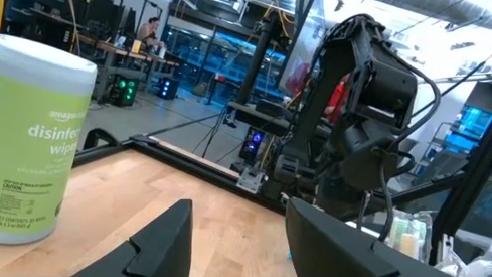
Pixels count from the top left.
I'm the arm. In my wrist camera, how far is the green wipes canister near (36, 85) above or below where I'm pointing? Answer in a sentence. The gripper's vertical error to the green wipes canister, expressed in its own frame, is 1.0 cm up.
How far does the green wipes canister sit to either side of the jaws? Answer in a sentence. The side offset from the fingertips to the green wipes canister works out to 17.9 cm left.
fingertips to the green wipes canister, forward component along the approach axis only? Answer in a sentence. The forward offset of the green wipes canister from the gripper's fingertips along the gripper's pointing direction is 22.5 cm.
